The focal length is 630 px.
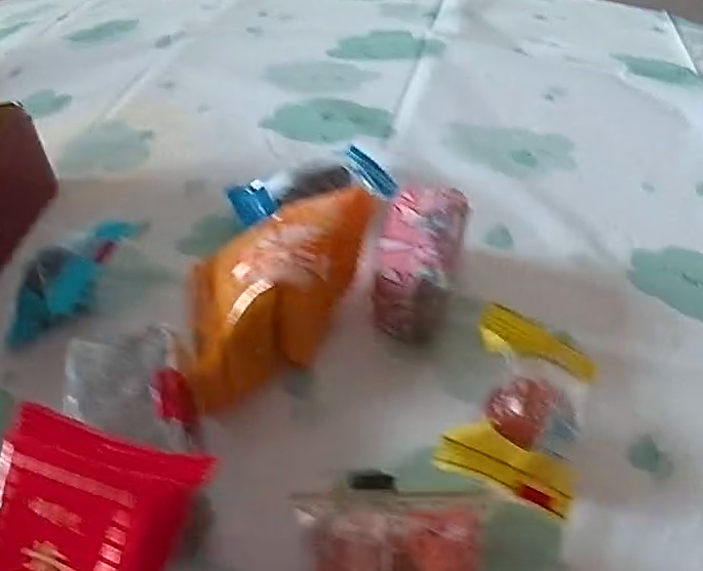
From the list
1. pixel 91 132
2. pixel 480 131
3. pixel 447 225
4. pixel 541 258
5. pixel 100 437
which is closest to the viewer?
pixel 100 437

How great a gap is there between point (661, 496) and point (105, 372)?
173 millimetres

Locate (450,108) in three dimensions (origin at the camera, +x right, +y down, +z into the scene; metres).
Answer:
(0.050, -0.096, 0.326)

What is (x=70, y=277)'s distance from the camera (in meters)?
0.21

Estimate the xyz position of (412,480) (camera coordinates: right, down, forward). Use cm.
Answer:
(1.8, 5.7, 17.8)

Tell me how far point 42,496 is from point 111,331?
9.5 cm

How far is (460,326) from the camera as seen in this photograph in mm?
218

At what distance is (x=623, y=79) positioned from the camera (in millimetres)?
361

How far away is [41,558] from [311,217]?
13.2cm

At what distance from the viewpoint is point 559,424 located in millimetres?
163

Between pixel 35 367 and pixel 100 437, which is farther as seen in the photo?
pixel 35 367

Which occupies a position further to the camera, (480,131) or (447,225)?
(480,131)

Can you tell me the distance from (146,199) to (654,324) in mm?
223

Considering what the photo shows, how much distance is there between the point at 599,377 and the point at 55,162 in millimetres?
290

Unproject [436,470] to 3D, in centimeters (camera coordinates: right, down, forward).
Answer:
(2.5, 5.4, 17.9)

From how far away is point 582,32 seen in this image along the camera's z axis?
41.6cm

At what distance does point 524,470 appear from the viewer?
0.530 feet

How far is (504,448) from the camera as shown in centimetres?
16.2

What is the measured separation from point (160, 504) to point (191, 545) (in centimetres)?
4.0

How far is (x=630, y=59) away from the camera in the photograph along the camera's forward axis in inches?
15.17

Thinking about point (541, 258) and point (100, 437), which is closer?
point (100, 437)

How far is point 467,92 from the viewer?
339 millimetres

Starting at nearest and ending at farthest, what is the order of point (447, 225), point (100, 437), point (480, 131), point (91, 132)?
point (100, 437) < point (447, 225) < point (480, 131) < point (91, 132)
